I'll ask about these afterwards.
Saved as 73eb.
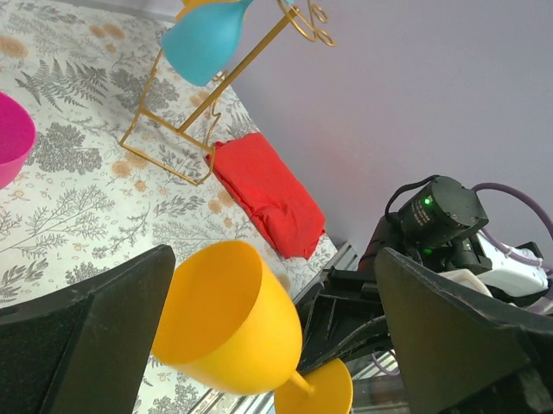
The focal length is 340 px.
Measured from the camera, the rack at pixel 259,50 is 47.2cm away.
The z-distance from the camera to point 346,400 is 27.4cm.
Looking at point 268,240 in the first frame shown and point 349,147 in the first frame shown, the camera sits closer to point 268,240 in the first frame shown.
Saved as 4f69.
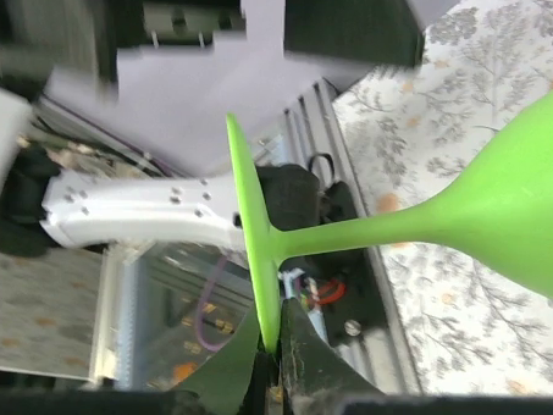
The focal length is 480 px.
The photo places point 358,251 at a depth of 51.1cm.
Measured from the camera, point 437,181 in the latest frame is 49.6cm away.
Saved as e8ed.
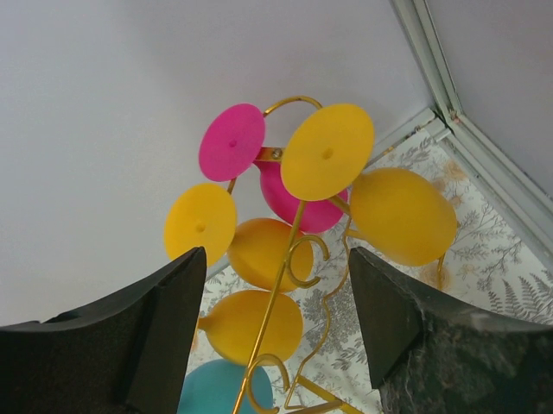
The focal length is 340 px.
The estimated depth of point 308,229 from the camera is 38.5cm.
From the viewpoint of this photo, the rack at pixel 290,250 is 23.6cm away.
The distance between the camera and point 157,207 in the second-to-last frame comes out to 44.1cm.
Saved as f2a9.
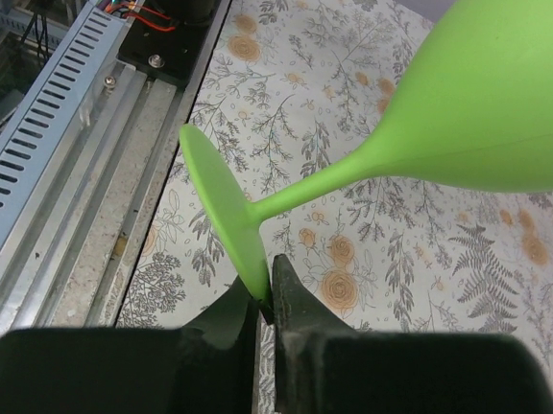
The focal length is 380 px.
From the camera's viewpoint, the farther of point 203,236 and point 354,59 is point 354,59.
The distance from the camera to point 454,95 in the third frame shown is 55.4cm.
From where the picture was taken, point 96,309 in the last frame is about 26.9cm away.
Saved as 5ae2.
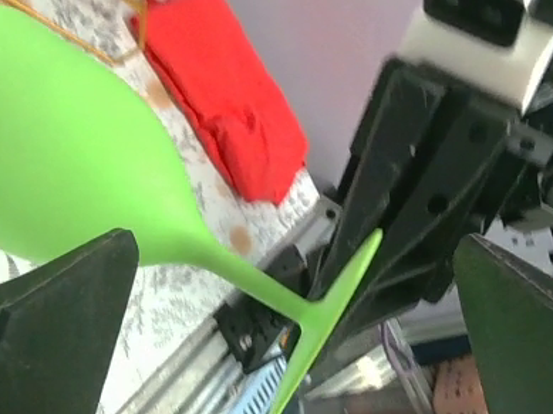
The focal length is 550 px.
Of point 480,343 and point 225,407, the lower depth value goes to point 480,343.
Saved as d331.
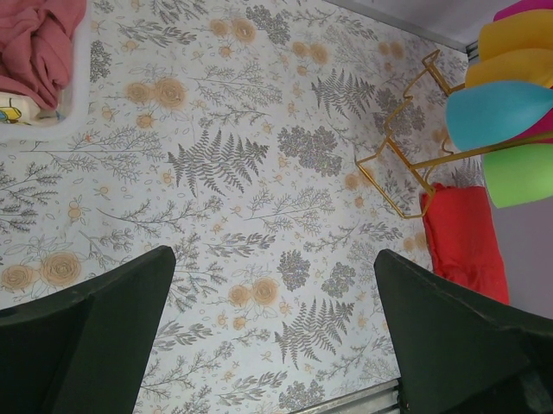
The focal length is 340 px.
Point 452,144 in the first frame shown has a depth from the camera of 71.5cm.
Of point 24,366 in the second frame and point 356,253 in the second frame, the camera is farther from point 24,366 in the second frame.
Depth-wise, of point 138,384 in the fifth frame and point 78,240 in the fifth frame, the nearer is point 78,240 in the fifth frame.
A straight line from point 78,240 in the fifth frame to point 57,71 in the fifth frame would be 5.9cm long.
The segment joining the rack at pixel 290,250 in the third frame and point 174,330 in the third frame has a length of 13.8cm.
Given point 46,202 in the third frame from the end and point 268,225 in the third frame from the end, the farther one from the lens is point 268,225 in the third frame from the end.
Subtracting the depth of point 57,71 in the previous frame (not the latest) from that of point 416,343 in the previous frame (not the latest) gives 81.4cm.
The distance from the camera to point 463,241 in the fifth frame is 14.4cm.
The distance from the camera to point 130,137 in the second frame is 76.2cm.
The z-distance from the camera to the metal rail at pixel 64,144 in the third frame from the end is 30.9cm.
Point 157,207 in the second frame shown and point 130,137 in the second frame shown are 36.0cm apart.
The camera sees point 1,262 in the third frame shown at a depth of 56.5cm.
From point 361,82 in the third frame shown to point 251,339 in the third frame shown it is 40.5cm.
